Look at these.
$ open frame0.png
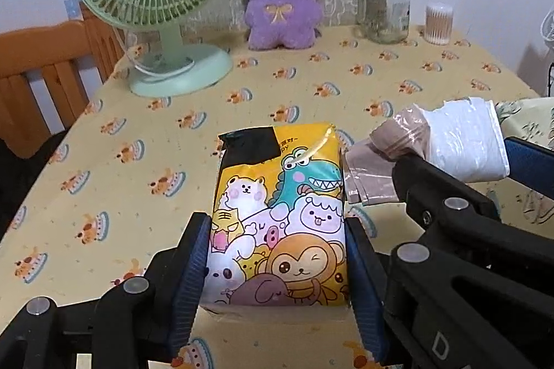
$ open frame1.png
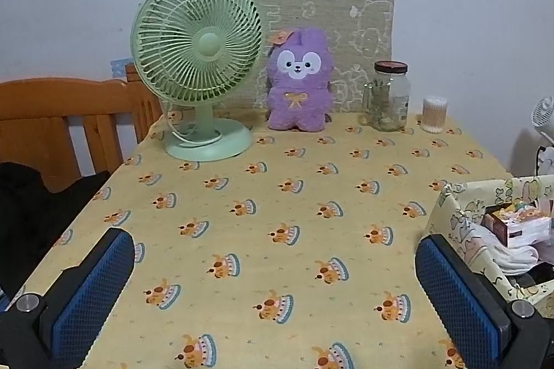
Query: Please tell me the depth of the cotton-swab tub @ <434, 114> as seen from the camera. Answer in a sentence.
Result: The depth of the cotton-swab tub @ <434, 114> is 0.68 metres.
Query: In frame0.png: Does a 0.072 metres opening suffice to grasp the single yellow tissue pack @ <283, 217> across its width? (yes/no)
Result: yes
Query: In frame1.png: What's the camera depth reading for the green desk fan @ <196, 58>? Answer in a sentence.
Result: The distance from the camera to the green desk fan @ <196, 58> is 0.49 metres.
